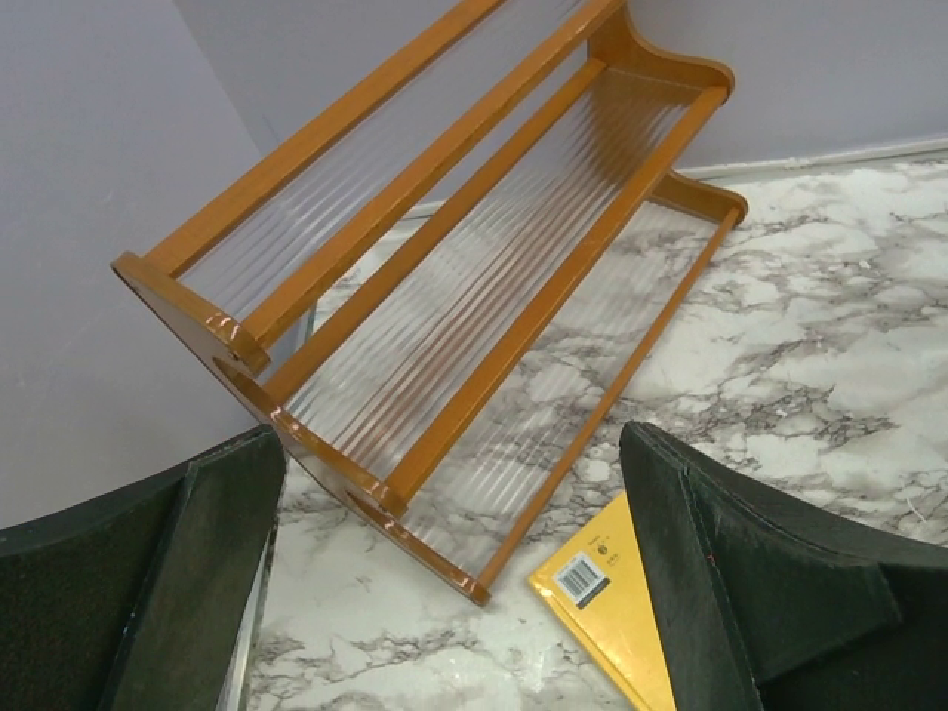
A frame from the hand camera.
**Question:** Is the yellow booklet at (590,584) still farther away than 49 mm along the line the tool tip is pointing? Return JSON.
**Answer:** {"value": true}

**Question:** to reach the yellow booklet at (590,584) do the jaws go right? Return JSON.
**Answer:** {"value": true}

